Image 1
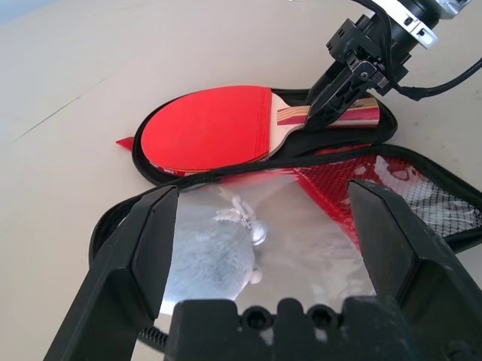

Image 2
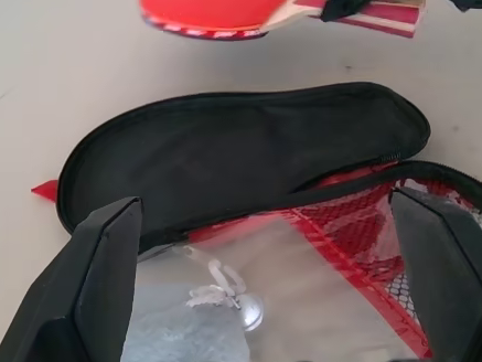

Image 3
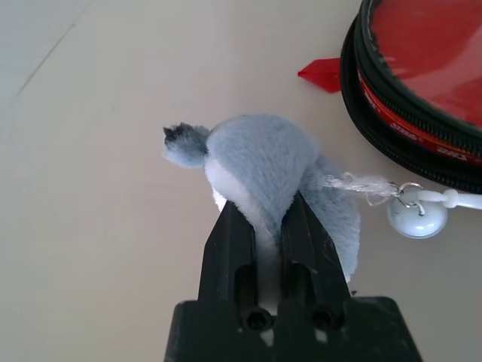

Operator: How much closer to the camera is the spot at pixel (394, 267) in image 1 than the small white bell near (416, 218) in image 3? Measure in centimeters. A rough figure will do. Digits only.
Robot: 5
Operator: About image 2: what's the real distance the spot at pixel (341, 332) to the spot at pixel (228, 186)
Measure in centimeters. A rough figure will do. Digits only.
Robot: 12
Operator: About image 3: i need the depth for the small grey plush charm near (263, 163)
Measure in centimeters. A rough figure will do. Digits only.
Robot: 11
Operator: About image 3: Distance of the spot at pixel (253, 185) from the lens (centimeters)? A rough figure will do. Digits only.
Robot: 10
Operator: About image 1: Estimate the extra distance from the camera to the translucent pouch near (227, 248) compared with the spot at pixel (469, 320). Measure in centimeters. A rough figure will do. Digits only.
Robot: 12
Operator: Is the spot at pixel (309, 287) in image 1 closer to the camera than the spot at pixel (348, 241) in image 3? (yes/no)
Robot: No.
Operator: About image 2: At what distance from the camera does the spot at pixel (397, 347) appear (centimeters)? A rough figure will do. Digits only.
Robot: 21
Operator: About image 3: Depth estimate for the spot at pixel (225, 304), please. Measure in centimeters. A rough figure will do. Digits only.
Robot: 6
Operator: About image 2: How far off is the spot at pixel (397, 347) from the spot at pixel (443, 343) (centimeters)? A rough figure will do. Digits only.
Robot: 14
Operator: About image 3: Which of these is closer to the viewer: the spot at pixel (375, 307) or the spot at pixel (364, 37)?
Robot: spot at pixel (375, 307)
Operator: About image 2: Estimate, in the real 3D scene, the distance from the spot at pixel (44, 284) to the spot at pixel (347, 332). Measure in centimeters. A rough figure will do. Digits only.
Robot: 17
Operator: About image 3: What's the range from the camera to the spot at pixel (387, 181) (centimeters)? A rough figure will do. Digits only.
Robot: 14
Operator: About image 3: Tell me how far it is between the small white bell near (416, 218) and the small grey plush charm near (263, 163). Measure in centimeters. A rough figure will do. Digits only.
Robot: 8
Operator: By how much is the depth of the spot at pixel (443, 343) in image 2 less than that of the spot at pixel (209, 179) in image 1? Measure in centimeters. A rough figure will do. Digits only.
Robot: 18
